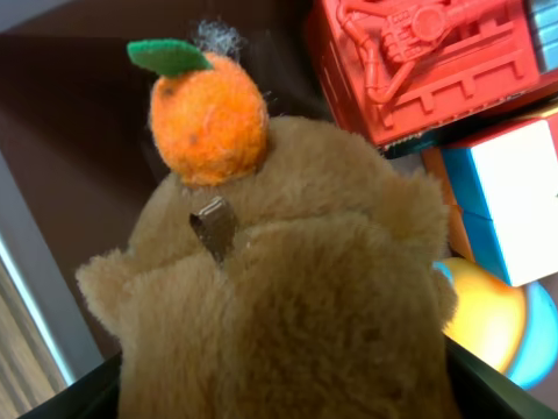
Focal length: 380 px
Suppose a depth sensor read the multicoloured puzzle cube at (546,191) as exactly as far away as the brown plush, and the reading for the brown plush was accurate. Was the reading for the multicoloured puzzle cube at (546,191) too high or too low?

too low

If the multicoloured puzzle cube at (546,191) slid into the brown plush, which way would the brown plush get knocked from the camera's view, left or right?

left

If a wipe transition reveals the image starting from the right edge, is the gripper revealed after or before the multicoloured puzzle cube at (546,191)?

after

A rope from the camera is just long enough to reach the multicoloured puzzle cube at (546,191). Would it reach the brown plush too?

yes

